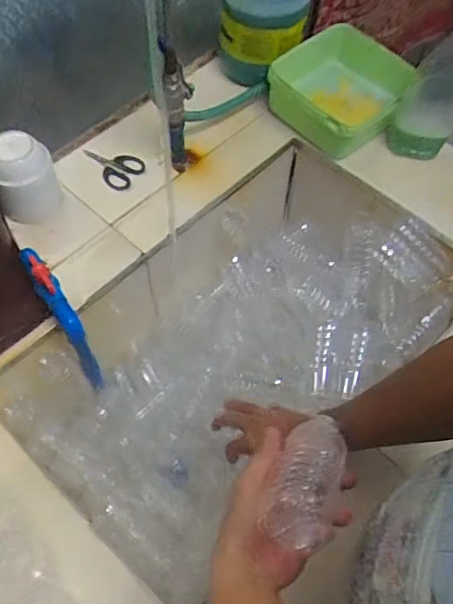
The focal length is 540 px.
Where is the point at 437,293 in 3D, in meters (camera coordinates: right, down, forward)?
(0.342, -0.011, 0.911)

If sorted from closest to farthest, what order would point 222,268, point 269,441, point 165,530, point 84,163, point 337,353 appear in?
point 269,441
point 165,530
point 337,353
point 84,163
point 222,268

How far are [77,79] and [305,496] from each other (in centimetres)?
82.5

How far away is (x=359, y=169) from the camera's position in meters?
1.018

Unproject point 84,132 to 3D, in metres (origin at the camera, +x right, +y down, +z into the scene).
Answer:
(-0.263, -0.311, 1.014)

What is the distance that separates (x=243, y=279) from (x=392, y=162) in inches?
13.12

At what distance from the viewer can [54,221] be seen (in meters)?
0.869

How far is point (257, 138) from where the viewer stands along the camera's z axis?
1044 millimetres

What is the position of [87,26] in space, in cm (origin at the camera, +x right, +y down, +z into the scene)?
(-22.8, -44.6, 91.3)

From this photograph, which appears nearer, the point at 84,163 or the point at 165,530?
the point at 165,530

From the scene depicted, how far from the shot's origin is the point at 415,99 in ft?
3.177

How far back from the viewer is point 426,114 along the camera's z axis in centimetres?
98.5

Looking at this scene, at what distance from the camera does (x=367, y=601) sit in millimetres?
380

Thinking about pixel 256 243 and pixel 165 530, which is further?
pixel 256 243

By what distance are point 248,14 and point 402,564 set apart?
100.8 centimetres

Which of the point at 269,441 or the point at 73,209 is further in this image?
the point at 73,209

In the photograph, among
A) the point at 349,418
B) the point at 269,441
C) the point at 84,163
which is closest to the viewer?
the point at 269,441

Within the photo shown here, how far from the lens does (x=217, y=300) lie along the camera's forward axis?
100.9 cm

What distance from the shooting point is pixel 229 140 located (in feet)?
3.319

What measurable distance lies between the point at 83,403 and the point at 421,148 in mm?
745

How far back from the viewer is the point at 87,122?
3.346 ft

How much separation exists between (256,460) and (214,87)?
851 mm

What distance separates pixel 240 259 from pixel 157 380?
0.952 feet
